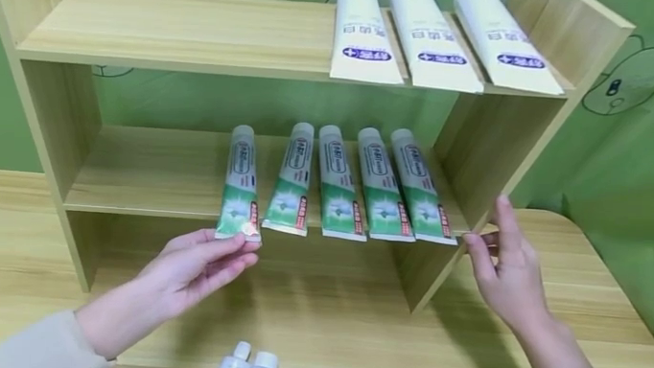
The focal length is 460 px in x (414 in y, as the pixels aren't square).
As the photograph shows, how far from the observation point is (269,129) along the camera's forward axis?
625mm

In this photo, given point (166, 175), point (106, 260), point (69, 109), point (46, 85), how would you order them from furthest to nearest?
point (106, 260) > point (166, 175) > point (69, 109) > point (46, 85)

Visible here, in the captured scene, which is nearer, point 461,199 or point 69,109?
point 69,109

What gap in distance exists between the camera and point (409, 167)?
519 mm

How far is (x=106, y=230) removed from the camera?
1.947 ft

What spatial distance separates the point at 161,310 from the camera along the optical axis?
34.0cm

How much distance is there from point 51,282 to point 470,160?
0.517m

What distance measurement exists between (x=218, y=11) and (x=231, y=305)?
36.9 centimetres

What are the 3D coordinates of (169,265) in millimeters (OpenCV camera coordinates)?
(-125, 73, 355)

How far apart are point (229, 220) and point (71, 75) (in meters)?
0.217

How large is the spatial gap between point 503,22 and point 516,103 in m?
0.076

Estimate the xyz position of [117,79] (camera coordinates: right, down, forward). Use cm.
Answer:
(-26.3, -14.9, 55.2)

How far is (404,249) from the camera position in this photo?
2.147 feet

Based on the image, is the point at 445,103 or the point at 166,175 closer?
the point at 166,175

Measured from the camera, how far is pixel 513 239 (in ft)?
1.494

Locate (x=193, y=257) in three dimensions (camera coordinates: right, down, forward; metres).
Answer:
(-0.110, 0.069, 0.372)

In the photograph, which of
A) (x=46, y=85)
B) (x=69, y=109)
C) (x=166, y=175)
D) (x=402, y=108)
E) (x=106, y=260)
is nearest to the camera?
(x=46, y=85)

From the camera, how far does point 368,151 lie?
527 mm

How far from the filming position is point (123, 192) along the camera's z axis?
44.4 centimetres

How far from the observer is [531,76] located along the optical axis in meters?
0.356

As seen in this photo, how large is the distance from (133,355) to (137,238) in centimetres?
21.7

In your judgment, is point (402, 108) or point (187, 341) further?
point (402, 108)

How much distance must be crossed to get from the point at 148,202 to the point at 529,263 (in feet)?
1.189
